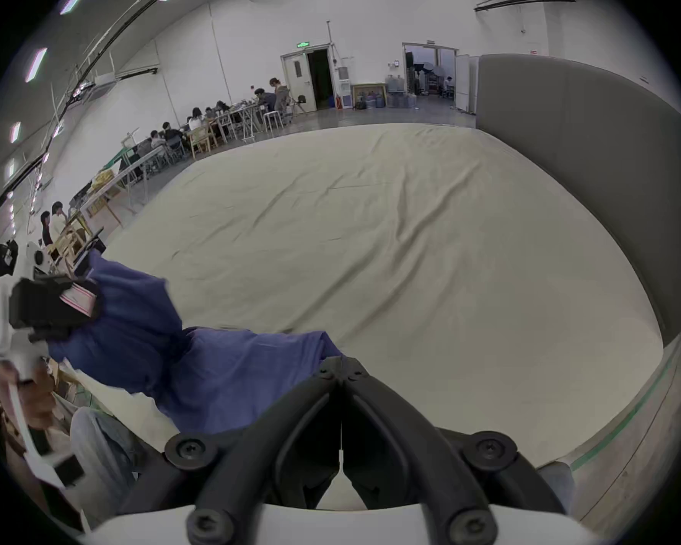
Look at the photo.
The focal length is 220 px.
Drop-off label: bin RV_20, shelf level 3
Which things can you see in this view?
A blue cloth, a wide pale sheet, a grey panel, a black gripper, doorways, and people seated at tables.
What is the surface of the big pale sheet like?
It is plain, with several wrinkles and creases running across it.
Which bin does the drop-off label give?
RV_20
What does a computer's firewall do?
Filters network traffic
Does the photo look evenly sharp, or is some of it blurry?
Some of it is blurry
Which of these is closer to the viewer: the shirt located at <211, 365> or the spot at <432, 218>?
the shirt located at <211, 365>
